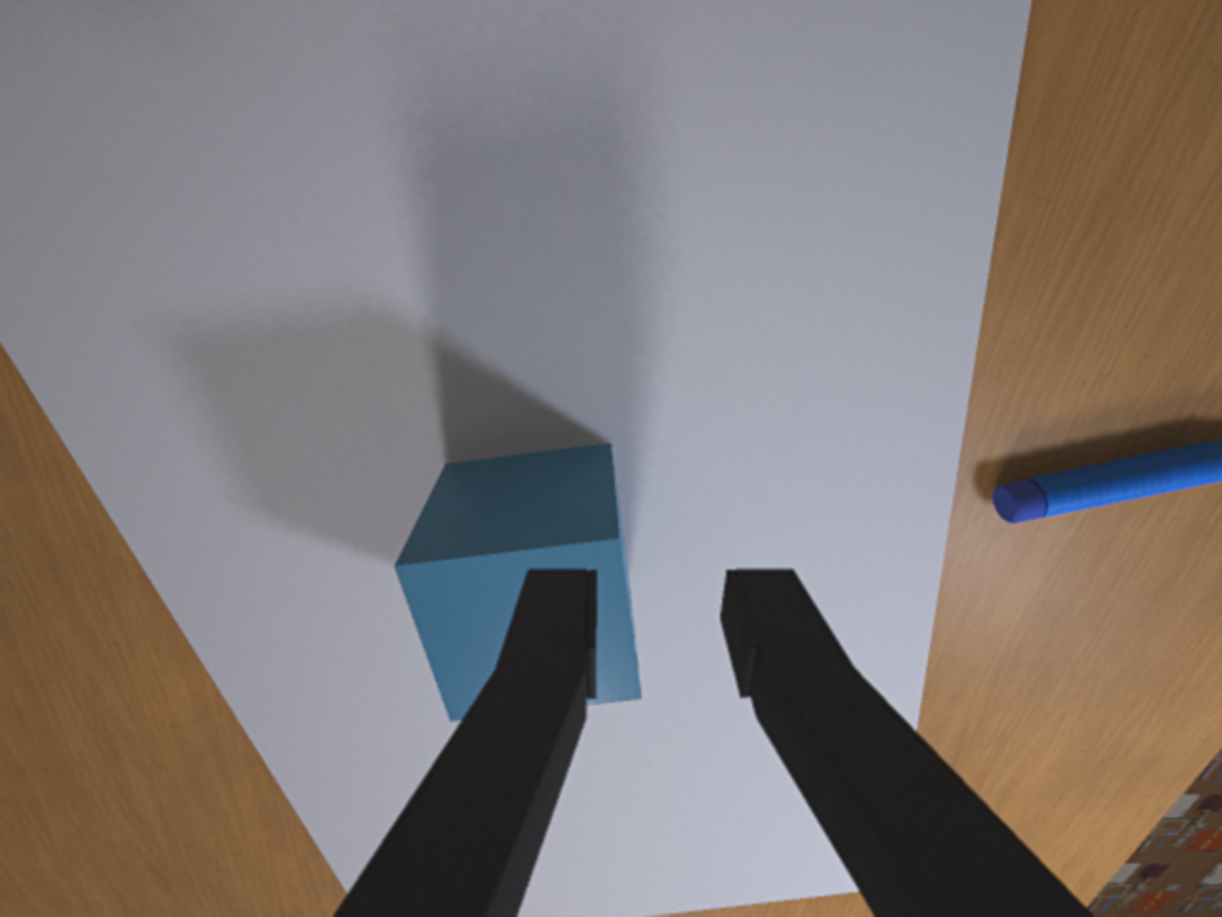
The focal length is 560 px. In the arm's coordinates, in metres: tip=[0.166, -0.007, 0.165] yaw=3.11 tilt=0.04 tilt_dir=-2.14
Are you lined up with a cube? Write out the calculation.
Cube: at (493, 553)
Where the gripper would land: (623, 386)
Gap right in the picture ≈ -0.035 m
Gap up in the picture ≈ -0.024 m
Picture right, in the arm's axes = (cos(yaw), sin(yaw)) = (cos(3.11), sin(3.11)) = (-1.000, 0.032)
Picture up, in the arm's axes = (-sin(yaw), cos(yaw)) = (-0.032, -1.000)
Move = gap right · picture right + gap up · picture up = -0.035 · (-1.000, 0.032) + (-0.024) · (-0.032, -1.000) = (0.036, 0.023) m
Target = tip + move = (0.166, -0.007) + (0.036, 0.023) = (0.202, 0.016) m
Length of the move = √(0.036² + 0.023²) = 0.043 m
Lined up (within 0.02 m)? 0.043 ≥ 0.02, so no
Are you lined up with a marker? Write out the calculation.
Marker: at (1110, 482)
Where the gripper would land: (623, 386)
Gap right in the picture ≈ 0.170 m
Gap up in the picture ≈ -0.030 m
Picture right, in the arm's axes = (cos(yaw), sin(yaw)) = (cos(3.11), sin(3.11)) = (-1.000, 0.032)
Picture up, in the arm's axes = (-sin(yaw), cos(yaw)) = (-0.032, -1.000)
Move = gap right · picture right + gap up · picture up = 0.170 · (-1.000, 0.032) + (-0.030) · (-0.032, -1.000) = (-0.169, 0.035) m
Target = tip + move = (0.166, -0.007) + (-0.169, 0.035) = (-0.003, 0.028) m
Length of the move = √((-0.169)² + 0.035²) = 0.173 m
Lined up (within 0.02 m)? 0.173 ≥ 0.02, so no
